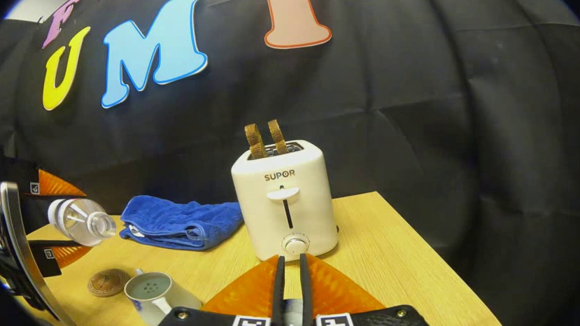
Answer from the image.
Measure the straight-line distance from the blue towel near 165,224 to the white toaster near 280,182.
32.8 cm

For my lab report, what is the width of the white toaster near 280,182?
11.4 cm

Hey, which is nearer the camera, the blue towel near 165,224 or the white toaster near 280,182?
the white toaster

